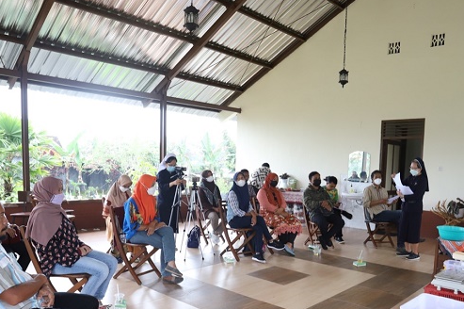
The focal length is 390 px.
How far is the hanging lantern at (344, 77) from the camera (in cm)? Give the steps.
Opposite edges: (343, 68), (342, 87)
True size: about 36.2 cm
Apparent size = sqrt((343 - 342)^2 + (87 - 68)^2) = 19 px
Depth = focal length * true size / apparent size = 390 * 36.2 / 19 = 743.1 cm
